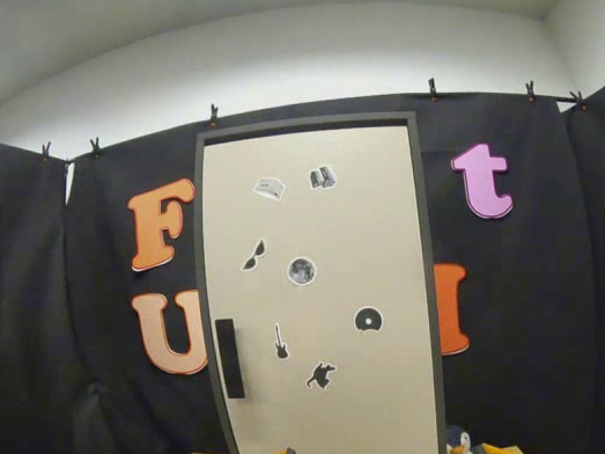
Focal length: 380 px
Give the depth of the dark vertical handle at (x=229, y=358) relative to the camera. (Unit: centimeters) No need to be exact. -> 47 cm from the camera.
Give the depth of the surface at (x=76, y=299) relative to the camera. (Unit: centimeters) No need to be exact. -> 119 cm from the camera.
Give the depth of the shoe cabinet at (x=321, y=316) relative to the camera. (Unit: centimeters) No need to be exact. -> 48 cm from the camera.
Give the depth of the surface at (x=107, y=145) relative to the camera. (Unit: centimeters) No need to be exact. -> 141 cm from the camera.
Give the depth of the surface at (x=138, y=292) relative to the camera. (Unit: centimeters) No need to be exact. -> 119 cm from the camera.
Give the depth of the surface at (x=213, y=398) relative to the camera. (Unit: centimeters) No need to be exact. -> 107 cm from the camera.
